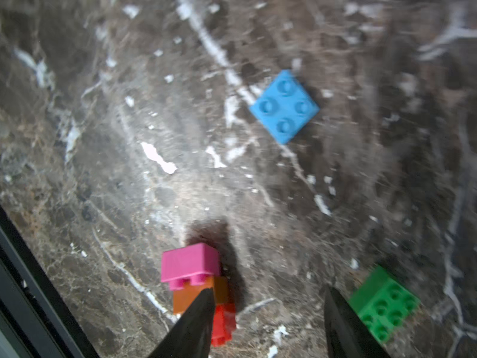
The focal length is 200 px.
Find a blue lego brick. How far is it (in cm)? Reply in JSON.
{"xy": [284, 107], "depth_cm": 13.2}
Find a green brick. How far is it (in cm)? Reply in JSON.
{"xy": [382, 302], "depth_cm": 16.0}
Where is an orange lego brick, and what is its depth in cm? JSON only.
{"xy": [183, 296], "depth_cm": 14.4}
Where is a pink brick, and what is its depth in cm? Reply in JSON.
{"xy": [191, 262], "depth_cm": 14.0}
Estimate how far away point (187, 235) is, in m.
0.170
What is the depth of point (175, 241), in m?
0.171
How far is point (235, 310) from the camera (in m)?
0.179
